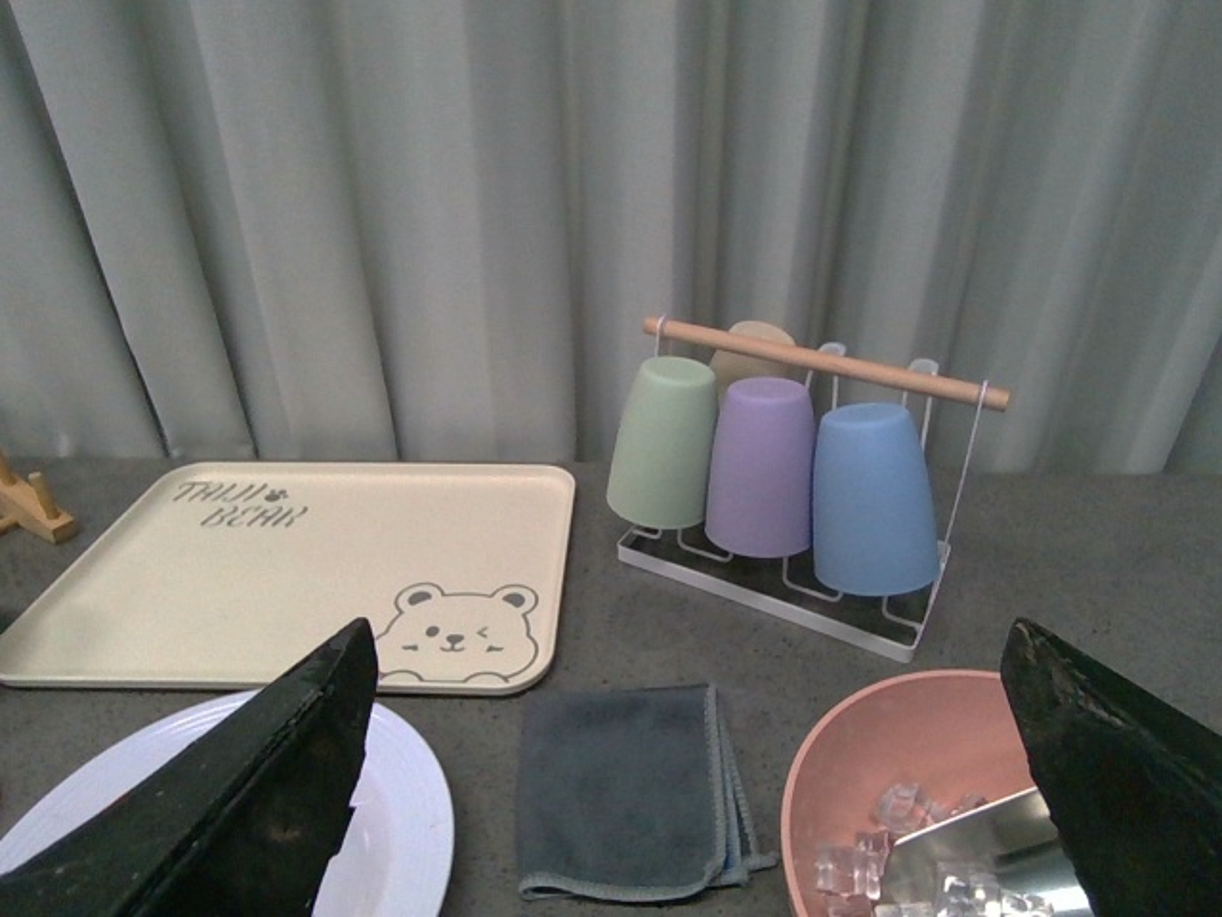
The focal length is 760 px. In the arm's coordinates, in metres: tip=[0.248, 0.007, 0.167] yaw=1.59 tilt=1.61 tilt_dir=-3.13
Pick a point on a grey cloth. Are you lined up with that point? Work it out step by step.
Grey cloth: pixel (634, 812)
Where the gripper would land if lowered straight down: below the image
Error right in the image ≈ -0.003 m
Error up in the image ≈ 0.194 m
Image right, in the arm's axes = (cos(yaw), sin(yaw)) = (cos(1.59), sin(1.59)) = (-0.019, 1.000)
Image up, in the arm's axes = (-sin(yaw), cos(yaw)) = (-1.000, -0.019)
Move = error right * image right + error up * image up = -0.003 * (-0.019, 1.000) + 0.194 * (-1.000, -0.019) = (-0.194, -0.007) m
New position = tip + move = (0.248, 0.007) + (-0.194, -0.007) = (0.054, 0.000) m
Length of the move = sqrt((-0.194)^2 + (-0.007)^2) = 0.194 m
Lined up (within 0.02 m)? 0.194 >= 0.02, so no
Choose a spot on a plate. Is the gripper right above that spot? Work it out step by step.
Plate: pixel (388, 870)
Where the gripper would land if lowered straight down: below the image
Error right in the image ≈ -0.122 m
Error up in the image ≈ 0.152 m
Image right, in the arm's axes = (cos(yaw), sin(yaw)) = (cos(1.59), sin(1.59)) = (-0.019, 1.000)
Image up, in the arm's axes = (-sin(yaw), cos(yaw)) = (-1.000, -0.019)
Move = error right * image right + error up * image up = -0.122 * (-0.019, 1.000) + 0.152 * (-1.000, -0.019) = (-0.150, -0.125) m
New position = tip + move = (0.248, 0.007) + (-0.150, -0.125) = (0.098, -0.118) m
Length of the move = sqrt((-0.150)^2 + (-0.125)^2) = 0.195 m
Lined up (within 0.02 m)? 0.195 >= 0.02, so no
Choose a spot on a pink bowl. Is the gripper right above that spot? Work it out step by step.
Pink bowl: pixel (940, 730)
Where the gripper would land if lowered straight down: below the image
Error right in the image ≈ 0.149 m
Error up in the image ≈ 0.192 m
Image right, in the arm's axes = (cos(yaw), sin(yaw)) = (cos(1.59), sin(1.59)) = (-0.019, 1.000)
Image up, in the arm's axes = (-sin(yaw), cos(yaw)) = (-1.000, -0.019)
Move = error right * image right + error up * image up = 0.149 * (-0.019, 1.000) + 0.192 * (-1.000, -0.019) = (-0.195, 0.145) m
New position = tip + move = (0.248, 0.007) + (-0.195, 0.145) = (0.053, 0.152) m
Length of the move = sqrt((-0.195)^2 + 0.145^2) = 0.243 m
Lined up (within 0.02 m)? 0.243 >= 0.02, so no
